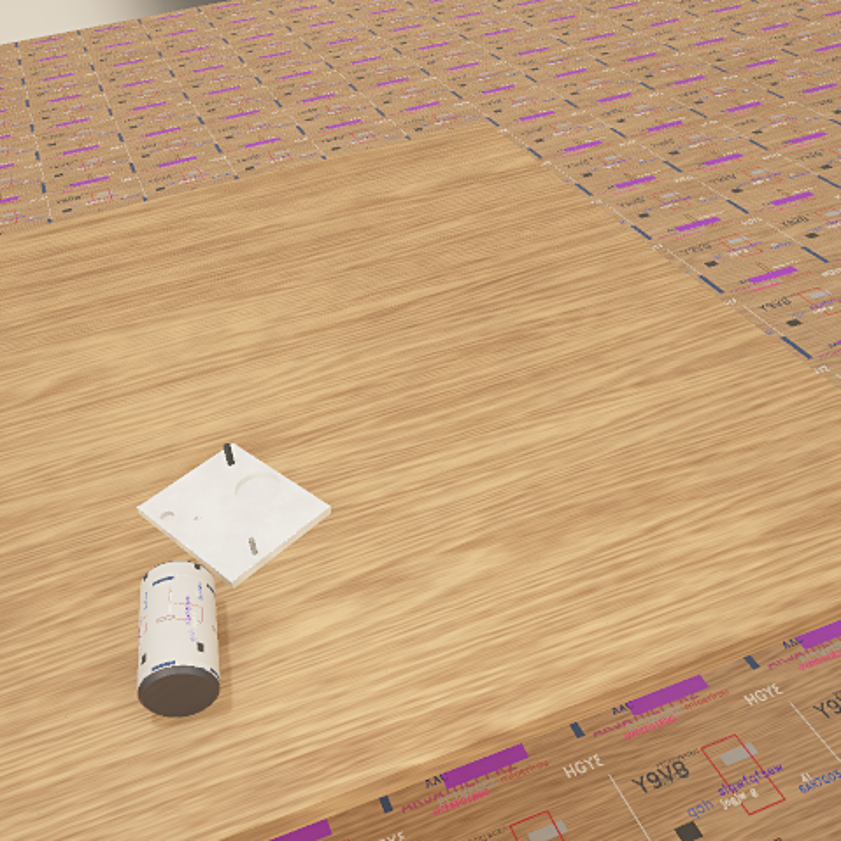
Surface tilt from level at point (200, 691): 90°
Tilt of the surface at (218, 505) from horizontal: 0°
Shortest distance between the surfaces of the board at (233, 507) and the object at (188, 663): 2.3 cm
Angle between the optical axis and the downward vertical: 51°
